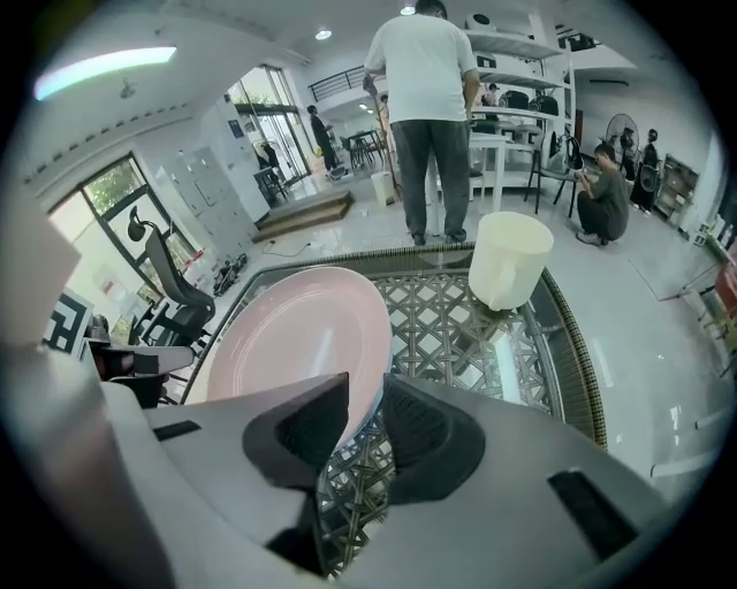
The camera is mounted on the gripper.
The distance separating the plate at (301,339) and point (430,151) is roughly 1256 millimetres.
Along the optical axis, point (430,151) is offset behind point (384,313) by 738 millimetres.
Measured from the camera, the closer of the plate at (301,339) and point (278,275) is the plate at (301,339).
